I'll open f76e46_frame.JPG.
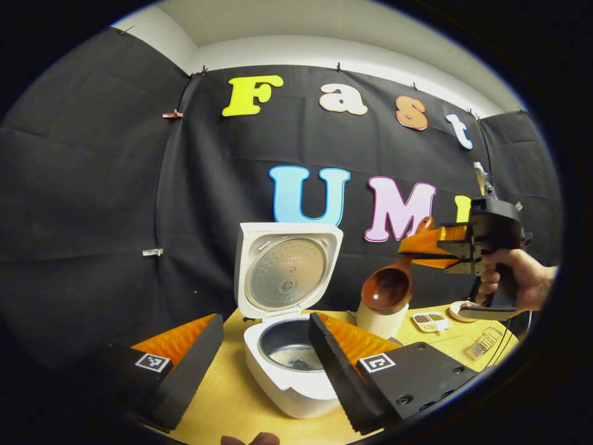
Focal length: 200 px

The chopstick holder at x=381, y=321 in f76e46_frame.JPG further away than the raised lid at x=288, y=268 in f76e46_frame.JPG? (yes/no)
yes
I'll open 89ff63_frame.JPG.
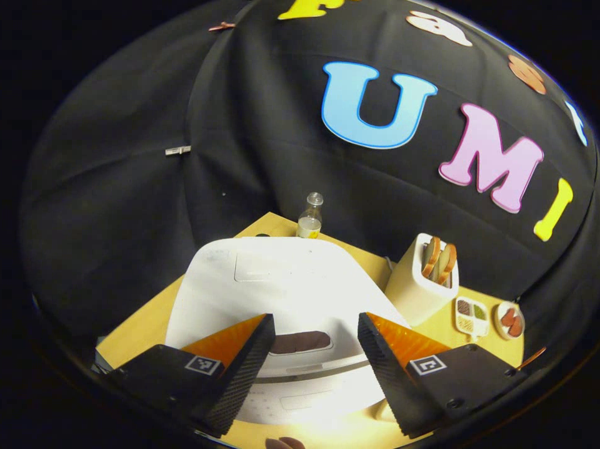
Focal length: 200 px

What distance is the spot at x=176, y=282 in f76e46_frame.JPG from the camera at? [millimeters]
About 753 millimeters from the camera.
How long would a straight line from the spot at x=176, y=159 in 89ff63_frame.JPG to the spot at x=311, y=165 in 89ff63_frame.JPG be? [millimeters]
About 533 millimeters, straight-line.
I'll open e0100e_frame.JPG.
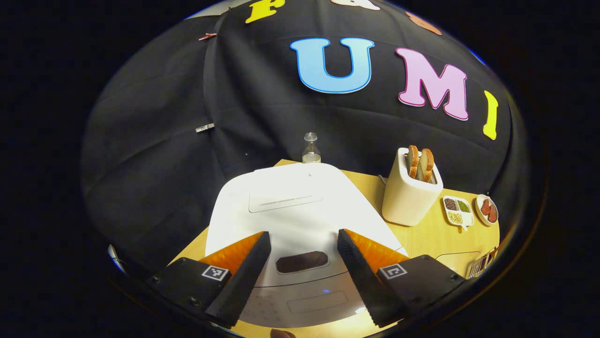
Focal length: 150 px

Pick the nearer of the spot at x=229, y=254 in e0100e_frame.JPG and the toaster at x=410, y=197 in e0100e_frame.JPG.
The spot at x=229, y=254 in e0100e_frame.JPG is nearer the lens.
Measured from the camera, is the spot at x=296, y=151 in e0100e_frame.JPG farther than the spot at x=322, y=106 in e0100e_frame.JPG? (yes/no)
yes
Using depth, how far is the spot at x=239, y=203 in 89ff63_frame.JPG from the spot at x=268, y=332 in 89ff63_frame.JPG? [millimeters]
Estimated: 734 millimeters.
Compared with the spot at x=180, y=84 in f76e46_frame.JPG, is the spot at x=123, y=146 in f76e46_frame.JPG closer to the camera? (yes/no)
yes
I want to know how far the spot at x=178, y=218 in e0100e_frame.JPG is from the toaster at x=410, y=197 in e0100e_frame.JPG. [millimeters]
approx 1003 millimeters
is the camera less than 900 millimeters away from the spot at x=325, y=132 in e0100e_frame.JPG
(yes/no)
yes
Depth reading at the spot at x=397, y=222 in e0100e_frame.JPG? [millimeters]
Its depth is about 332 millimeters.
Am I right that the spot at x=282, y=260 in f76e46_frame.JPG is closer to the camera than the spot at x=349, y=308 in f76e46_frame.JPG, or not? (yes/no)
yes
